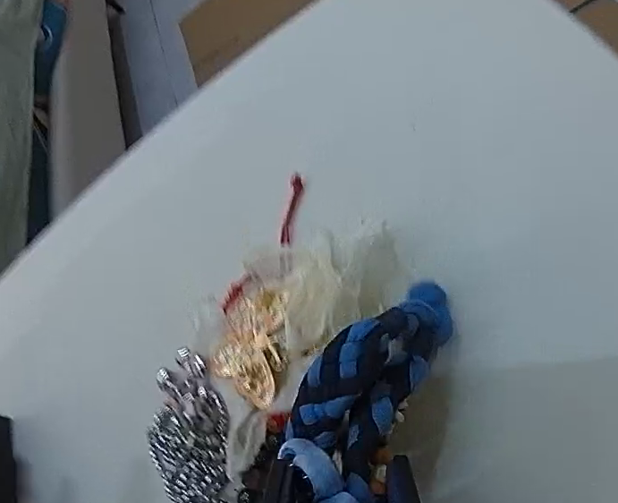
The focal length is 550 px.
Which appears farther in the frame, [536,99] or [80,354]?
[80,354]

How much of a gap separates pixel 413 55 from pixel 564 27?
0.060 metres

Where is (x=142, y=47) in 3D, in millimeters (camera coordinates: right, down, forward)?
(-430, -538, 1321)

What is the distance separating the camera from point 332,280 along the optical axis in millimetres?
175

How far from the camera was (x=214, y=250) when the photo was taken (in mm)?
219

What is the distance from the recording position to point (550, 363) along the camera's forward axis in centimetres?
13.5

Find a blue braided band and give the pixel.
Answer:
[371, 379]

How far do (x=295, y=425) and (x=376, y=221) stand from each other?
0.077 meters

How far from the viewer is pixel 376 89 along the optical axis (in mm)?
208

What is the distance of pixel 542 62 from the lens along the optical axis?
172 millimetres

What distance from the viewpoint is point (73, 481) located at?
0.698 feet

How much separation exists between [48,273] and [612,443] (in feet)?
0.916

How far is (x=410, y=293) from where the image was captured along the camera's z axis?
0.153 meters

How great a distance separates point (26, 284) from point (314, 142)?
19.4cm

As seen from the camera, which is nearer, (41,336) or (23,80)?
(41,336)

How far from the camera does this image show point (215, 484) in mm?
172

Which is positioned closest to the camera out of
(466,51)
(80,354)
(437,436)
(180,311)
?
(437,436)

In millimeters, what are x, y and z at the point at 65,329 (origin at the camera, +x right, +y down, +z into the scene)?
(-122, 36, 254)
